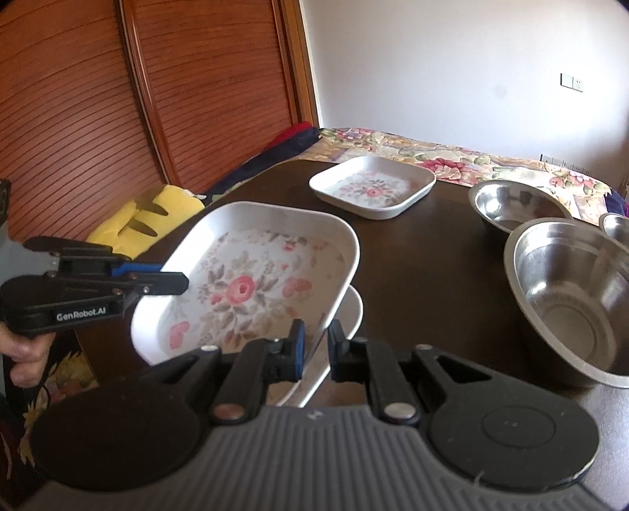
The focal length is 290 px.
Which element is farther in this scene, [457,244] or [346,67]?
[346,67]

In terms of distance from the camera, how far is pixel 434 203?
0.345m

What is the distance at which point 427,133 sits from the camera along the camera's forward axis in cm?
185.9

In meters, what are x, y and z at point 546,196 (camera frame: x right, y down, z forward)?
(0.277, -0.077, 0.267)

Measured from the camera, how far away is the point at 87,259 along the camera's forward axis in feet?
0.549

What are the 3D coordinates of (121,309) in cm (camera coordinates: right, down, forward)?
(-11.8, 3.0, 14.5)

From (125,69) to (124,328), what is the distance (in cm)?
82.1

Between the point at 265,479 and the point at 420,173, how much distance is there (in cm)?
41.1

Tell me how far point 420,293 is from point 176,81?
0.950m

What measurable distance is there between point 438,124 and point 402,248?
1.923 m

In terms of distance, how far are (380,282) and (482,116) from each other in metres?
1.945

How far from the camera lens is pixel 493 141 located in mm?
1616

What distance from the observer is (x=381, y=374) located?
72 mm

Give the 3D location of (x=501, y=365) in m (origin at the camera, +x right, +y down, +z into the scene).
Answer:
(0.131, 0.076, 0.169)

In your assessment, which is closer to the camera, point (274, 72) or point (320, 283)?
point (320, 283)

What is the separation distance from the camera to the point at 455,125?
67.31 inches

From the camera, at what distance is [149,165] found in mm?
789

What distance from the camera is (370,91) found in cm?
187.9

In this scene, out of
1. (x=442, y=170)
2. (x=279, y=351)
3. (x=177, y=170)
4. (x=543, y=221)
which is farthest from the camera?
(x=442, y=170)

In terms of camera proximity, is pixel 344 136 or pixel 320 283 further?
pixel 344 136

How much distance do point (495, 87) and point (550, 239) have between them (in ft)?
6.134

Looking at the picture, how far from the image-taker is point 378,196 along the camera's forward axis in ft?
1.211

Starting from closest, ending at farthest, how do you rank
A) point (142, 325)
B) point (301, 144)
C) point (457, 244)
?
point (142, 325) → point (457, 244) → point (301, 144)
